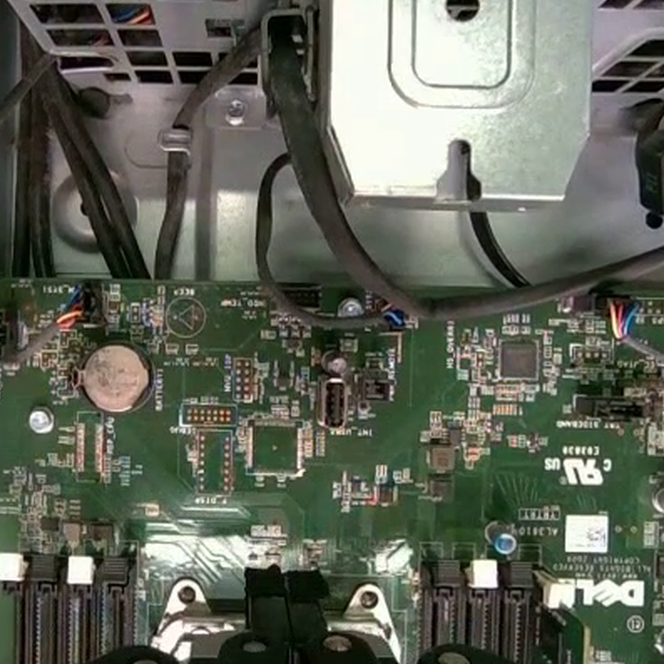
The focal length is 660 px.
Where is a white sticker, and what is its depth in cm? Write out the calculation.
Location: (587, 534)
Opposite edges: (566, 533), (607, 533)
Apparent size = 607 - 566 = 41 px
True size ~ 1.3 cm
Depth = focal length * true size / apparent size = 660 * 1.3 / 41 = 20.9 cm
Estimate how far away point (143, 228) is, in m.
0.22
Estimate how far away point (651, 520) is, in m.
0.20
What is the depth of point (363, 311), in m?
0.20
